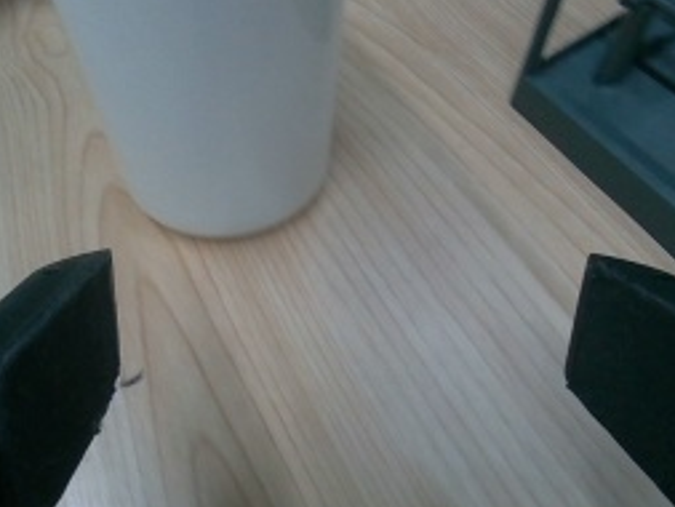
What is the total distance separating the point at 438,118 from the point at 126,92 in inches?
4.53

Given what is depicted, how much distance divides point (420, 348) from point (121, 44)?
102 millimetres

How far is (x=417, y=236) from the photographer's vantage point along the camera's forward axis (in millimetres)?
176

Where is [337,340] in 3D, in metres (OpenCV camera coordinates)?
(0.000, 0.023, 0.153)

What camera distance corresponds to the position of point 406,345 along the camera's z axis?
0.153 m

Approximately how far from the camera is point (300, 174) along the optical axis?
0.161 metres

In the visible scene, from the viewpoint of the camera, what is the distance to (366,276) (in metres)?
0.166

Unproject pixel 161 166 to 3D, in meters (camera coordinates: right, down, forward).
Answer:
(-0.045, -0.022, 0.146)

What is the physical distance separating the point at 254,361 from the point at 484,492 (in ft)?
0.203

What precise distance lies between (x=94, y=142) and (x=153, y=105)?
0.248 feet

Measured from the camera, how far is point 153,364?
146mm

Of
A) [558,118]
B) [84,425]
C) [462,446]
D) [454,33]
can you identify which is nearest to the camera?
[84,425]

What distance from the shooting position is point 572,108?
19.2 centimetres

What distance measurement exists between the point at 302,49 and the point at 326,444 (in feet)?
0.300

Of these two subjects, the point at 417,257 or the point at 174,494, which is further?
the point at 417,257

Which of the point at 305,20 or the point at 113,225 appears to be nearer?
the point at 305,20

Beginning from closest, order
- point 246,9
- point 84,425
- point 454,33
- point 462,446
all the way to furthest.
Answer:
point 84,425
point 246,9
point 462,446
point 454,33

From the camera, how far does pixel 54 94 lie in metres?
0.208

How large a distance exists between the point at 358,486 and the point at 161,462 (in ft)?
0.150

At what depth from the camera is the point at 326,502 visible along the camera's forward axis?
0.129 metres

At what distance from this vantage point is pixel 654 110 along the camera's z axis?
18.7 centimetres

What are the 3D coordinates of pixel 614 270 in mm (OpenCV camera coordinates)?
(40, 3, 87)
